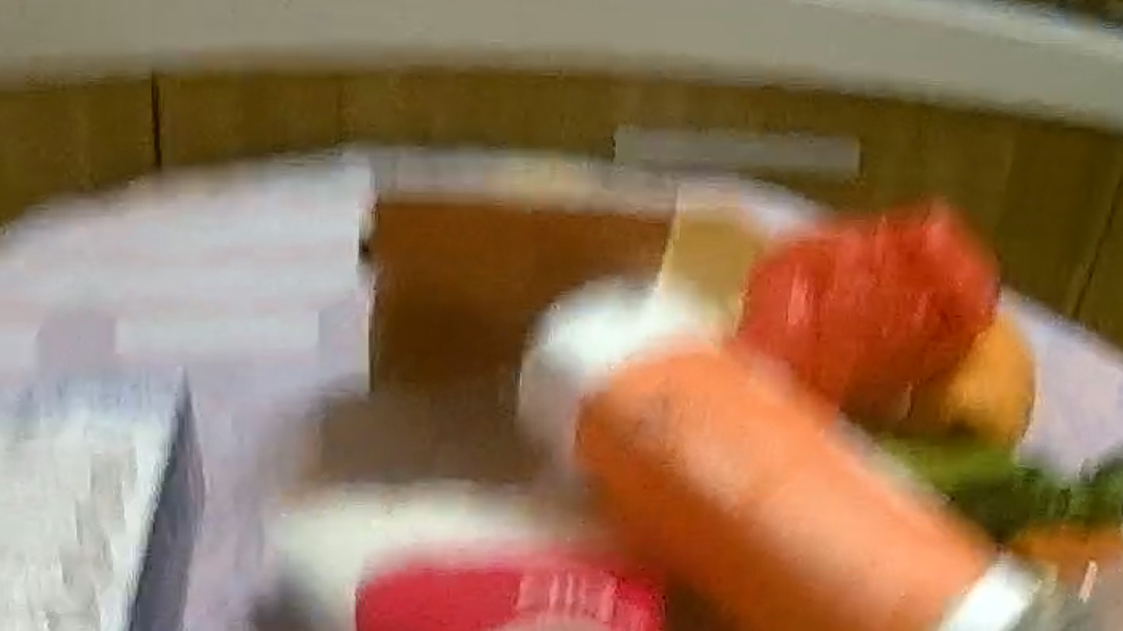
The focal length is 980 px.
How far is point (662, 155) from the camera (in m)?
0.499
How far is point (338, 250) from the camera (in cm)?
36.1
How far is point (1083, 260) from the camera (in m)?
0.650
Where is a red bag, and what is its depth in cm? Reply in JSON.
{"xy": [868, 306], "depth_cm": 27.1}
